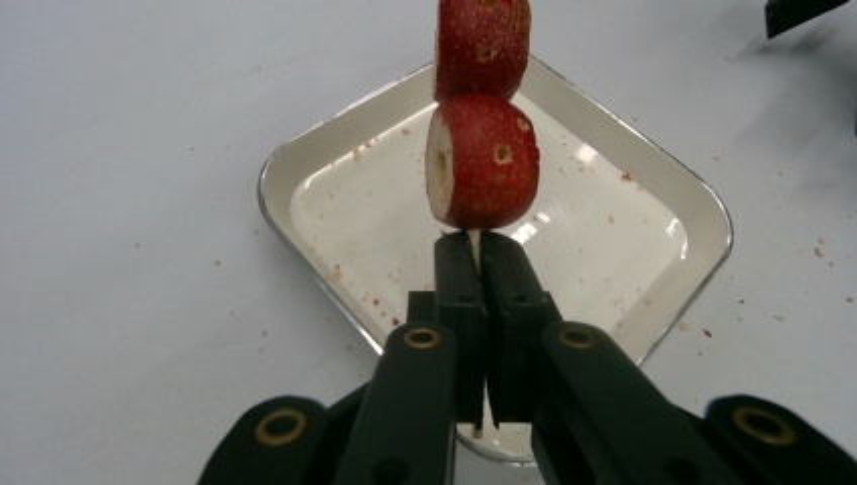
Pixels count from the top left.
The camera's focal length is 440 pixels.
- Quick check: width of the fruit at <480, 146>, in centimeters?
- Around 2.6 cm, I'd say.
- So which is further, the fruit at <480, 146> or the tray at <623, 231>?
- I think the tray.
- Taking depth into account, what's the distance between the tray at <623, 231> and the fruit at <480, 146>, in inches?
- 5.0 in
